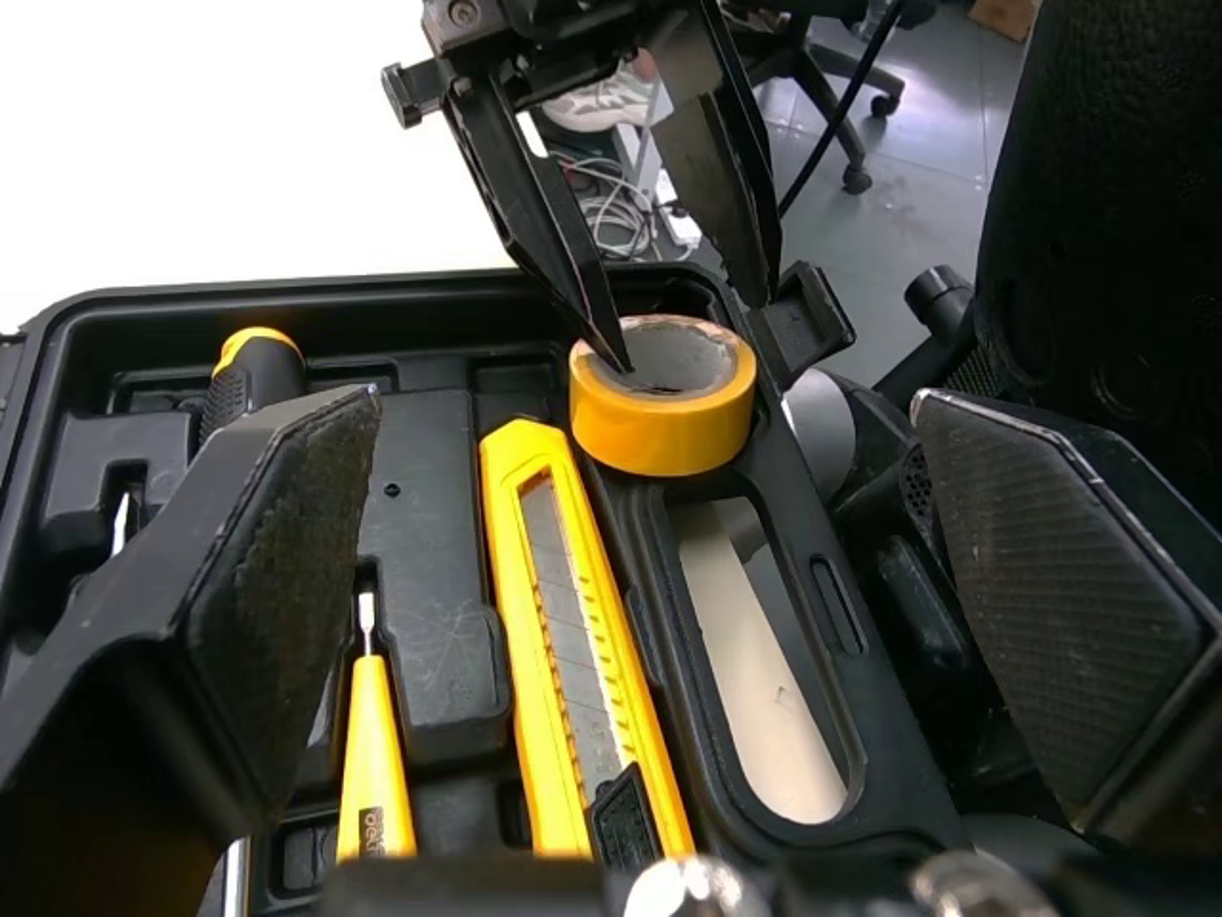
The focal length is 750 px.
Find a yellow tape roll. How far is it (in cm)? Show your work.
Position in the image: (655, 398)
Opposite edges: (569, 396), (753, 396)
Size in pixels = 753 − 569 = 184 px
True size ≈ 4.9 cm
Distance from the camera = focal length × true size / size in pixels = 750 × 4.9 / 184 = 20.0 cm
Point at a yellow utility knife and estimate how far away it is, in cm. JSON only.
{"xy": [569, 631], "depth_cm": 17.9}
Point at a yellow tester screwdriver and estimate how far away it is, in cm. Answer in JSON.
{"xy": [373, 765], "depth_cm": 15.2}
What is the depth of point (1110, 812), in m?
0.07
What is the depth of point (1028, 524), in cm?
7.5
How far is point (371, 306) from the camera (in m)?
0.23
